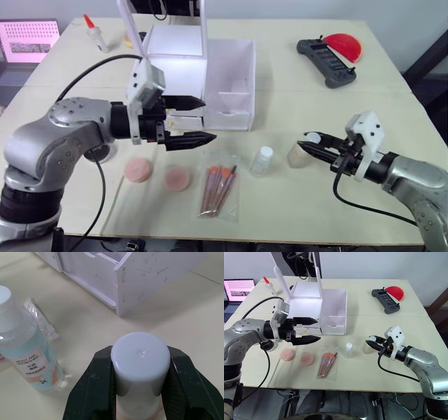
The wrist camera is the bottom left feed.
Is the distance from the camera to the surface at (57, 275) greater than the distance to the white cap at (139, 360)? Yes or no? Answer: Yes
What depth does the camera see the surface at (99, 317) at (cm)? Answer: The surface at (99, 317) appears at a camera distance of 22.1 cm.
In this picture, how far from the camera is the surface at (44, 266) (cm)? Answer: The depth of the surface at (44, 266) is 30.6 cm.
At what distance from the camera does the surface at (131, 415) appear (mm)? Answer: The camera sees the surface at (131, 415) at a depth of 100 mm.
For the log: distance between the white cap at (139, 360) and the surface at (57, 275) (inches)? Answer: The Euclidean distance from the white cap at (139, 360) to the surface at (57, 275) measures 9.9 in.
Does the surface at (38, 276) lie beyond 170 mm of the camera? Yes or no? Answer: Yes
